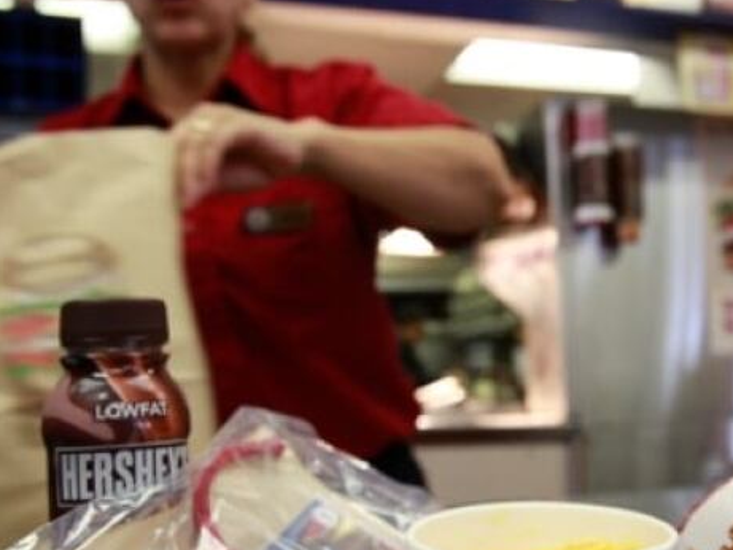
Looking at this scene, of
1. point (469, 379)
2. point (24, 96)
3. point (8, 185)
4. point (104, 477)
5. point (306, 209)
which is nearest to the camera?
point (104, 477)

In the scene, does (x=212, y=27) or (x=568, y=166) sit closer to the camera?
(x=212, y=27)

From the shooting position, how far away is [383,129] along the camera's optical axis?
994 millimetres

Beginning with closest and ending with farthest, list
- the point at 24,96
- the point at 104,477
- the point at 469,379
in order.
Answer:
1. the point at 104,477
2. the point at 24,96
3. the point at 469,379

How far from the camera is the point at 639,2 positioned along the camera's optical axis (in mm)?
2066

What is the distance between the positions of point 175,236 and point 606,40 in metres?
1.64

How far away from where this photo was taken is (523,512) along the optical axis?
1.68ft

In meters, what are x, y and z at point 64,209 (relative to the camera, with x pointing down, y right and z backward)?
(-0.05, -0.22, -0.76)

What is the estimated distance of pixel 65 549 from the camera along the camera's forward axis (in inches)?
19.8

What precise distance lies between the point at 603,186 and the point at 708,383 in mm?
550

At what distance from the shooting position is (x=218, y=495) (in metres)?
0.56

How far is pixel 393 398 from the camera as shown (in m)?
1.06

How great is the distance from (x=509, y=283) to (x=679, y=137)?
56cm

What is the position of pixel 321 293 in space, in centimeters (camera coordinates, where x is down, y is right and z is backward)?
(2, -5, -104)

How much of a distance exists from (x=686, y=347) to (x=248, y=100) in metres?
1.59

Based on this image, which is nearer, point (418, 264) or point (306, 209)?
point (306, 209)

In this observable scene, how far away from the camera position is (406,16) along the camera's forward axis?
1.96m

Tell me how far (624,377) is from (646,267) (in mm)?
271

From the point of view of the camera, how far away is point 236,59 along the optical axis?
112 cm

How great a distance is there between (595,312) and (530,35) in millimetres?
663

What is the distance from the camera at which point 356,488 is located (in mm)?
640

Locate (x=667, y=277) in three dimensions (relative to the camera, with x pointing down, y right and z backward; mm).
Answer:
(6, 730, -2345)

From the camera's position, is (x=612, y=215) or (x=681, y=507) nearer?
(x=681, y=507)
